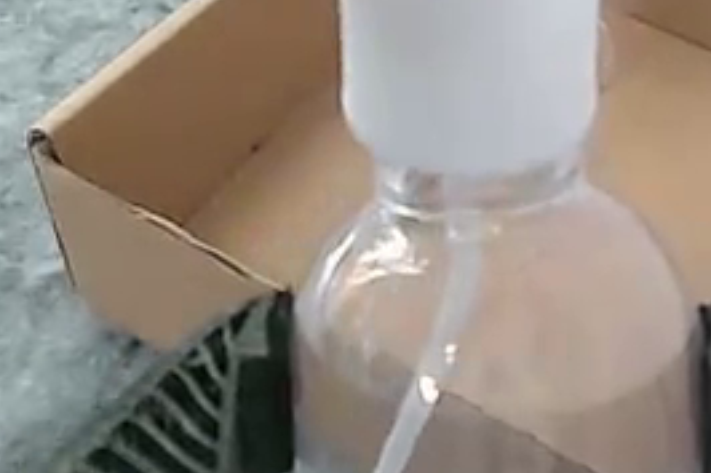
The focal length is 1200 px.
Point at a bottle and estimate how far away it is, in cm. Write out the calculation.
Pixel: (495, 330)
Opposite edges: (298, 312), (688, 300)
Span in pixels = √((688 − 298)² + (312 − 300)²) = 390 px
True span ≈ 4.0 cm
Depth = focal length × true span ÷ span in pixels = 1200 × 4.0 ÷ 390 = 12.3 cm
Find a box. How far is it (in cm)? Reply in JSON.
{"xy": [199, 169], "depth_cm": 29.3}
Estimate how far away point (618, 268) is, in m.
0.120
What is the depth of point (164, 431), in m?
0.105
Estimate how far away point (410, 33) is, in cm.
10.0
